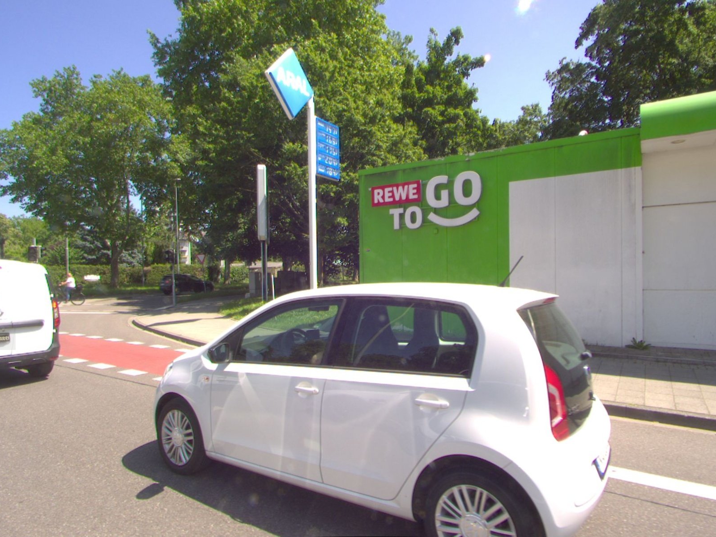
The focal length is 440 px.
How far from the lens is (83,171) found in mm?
36402

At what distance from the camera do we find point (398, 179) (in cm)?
1019

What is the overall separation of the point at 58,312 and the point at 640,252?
376 inches

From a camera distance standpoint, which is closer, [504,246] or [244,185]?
[504,246]

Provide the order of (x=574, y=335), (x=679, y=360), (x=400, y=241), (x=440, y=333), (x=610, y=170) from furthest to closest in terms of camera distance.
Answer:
(x=400, y=241), (x=610, y=170), (x=679, y=360), (x=440, y=333), (x=574, y=335)

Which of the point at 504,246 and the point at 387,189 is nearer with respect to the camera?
the point at 504,246

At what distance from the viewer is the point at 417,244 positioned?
32.5ft

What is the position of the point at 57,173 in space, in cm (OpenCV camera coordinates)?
(-2565, -777, 3822)

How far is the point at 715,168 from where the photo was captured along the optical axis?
7.15m

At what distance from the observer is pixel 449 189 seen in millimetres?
9509

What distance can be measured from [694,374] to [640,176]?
10.9ft

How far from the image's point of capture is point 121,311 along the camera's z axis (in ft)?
68.9

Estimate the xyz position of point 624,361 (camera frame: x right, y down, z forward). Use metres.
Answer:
(4.35, 1.46, 7.05)

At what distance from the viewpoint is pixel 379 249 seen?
412 inches

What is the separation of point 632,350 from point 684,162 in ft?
10.5

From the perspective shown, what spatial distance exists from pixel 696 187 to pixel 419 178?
5081 millimetres

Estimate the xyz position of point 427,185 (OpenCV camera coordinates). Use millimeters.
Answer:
(1561, -1785, 9782)

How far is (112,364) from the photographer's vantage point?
787 centimetres

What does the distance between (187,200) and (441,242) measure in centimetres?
3960

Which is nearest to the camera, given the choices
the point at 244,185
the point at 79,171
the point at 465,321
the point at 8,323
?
the point at 465,321

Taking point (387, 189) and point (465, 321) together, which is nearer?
point (465, 321)

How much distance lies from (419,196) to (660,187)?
4.49 meters

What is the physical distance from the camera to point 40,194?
4069 centimetres
